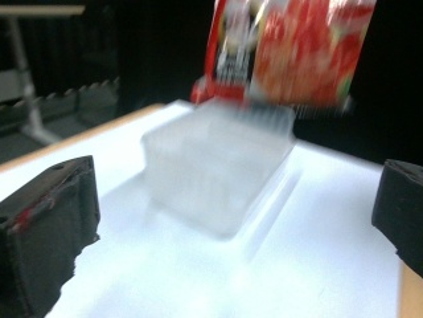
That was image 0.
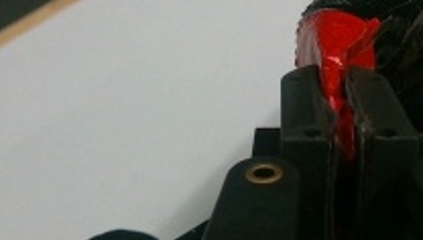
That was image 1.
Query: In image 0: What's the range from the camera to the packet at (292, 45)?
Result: The depth is 23.7 centimetres.
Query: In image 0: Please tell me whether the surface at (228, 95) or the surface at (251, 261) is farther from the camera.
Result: I'd go with the surface at (251, 261).
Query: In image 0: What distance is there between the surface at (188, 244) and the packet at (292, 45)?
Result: I'd say 23.0 centimetres.
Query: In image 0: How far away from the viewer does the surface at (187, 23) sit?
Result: Its depth is about 139.3 centimetres.
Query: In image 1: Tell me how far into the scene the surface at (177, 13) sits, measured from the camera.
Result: Approximately 34.4 centimetres.
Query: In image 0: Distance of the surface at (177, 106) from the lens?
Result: 68.1 centimetres.
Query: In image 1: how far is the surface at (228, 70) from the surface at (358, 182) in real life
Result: Roughly 22.7 centimetres in a straight line.
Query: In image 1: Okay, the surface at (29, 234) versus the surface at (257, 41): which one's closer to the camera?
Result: The surface at (29, 234) is nearer the lens.
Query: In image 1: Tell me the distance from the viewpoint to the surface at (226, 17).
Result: Depth: 33.2 centimetres.
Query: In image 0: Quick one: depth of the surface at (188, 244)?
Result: About 32.6 centimetres from the camera.
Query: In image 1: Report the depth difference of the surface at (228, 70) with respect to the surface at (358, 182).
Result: Roughly 22.2 centimetres farther from the camera.
